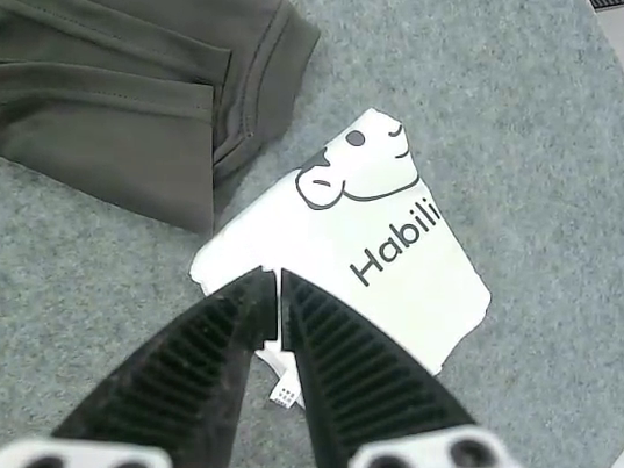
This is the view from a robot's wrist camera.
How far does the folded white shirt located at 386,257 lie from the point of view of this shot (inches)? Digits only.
12.6
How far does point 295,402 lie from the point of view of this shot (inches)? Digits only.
13.1
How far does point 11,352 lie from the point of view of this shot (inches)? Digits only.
10.3
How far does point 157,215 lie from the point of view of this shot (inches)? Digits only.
10.6
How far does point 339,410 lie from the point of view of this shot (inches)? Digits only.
3.6
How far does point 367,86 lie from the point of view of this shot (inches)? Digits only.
12.4
